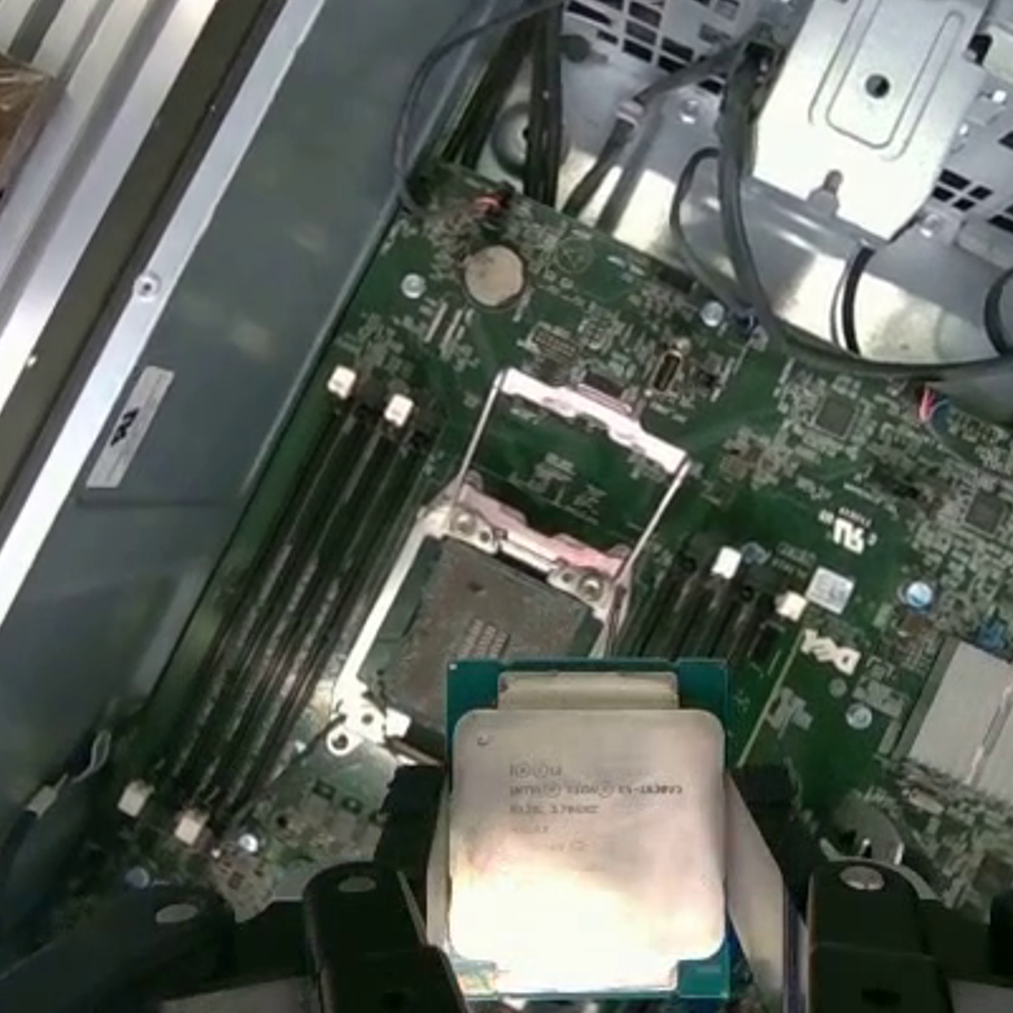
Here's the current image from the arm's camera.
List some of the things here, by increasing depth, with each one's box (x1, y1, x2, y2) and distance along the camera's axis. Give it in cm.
1. metal cpu socket: [447, 707, 725, 995]; 15.4 cm
2. black cable: [563, 28, 758, 217]; 31.3 cm
3. black cable: [669, 147, 748, 318]; 31.8 cm
4. black ram slot: [722, 589, 770, 669]; 32.3 cm
5. black ram slot: [616, 556, 697, 657]; 32.5 cm
6. black ram slot: [174, 407, 379, 793]; 32.9 cm
7. black ram slot: [227, 435, 429, 824]; 33.0 cm
8. black ram slot: [157, 402, 354, 778]; 33.0 cm
9. black ram slot: [195, 427, 399, 803]; 33.2 cm
10. black cable: [836, 245, 874, 356]; 34.0 cm

